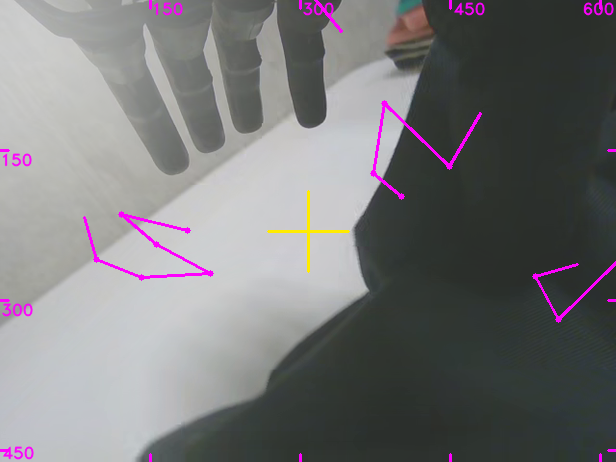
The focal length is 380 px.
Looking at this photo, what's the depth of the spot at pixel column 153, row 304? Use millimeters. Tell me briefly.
About 350 millimetres from the camera.
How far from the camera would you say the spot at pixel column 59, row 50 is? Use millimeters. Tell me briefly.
Roughly 507 millimetres.
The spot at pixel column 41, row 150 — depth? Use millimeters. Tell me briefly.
Approximately 503 millimetres.
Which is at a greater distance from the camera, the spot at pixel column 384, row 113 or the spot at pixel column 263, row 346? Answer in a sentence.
The spot at pixel column 384, row 113 is the more distant one.
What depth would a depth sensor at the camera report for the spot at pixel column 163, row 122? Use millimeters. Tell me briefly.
131 millimetres, roughly.
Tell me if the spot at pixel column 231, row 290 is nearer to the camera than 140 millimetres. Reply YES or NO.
NO
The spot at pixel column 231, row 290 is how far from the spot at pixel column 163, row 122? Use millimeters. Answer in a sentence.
I get 200 millimetres.
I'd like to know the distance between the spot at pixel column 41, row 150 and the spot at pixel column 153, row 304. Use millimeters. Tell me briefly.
About 318 millimetres, straight-line.
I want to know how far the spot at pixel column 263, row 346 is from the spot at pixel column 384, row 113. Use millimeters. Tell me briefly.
Around 395 millimetres.
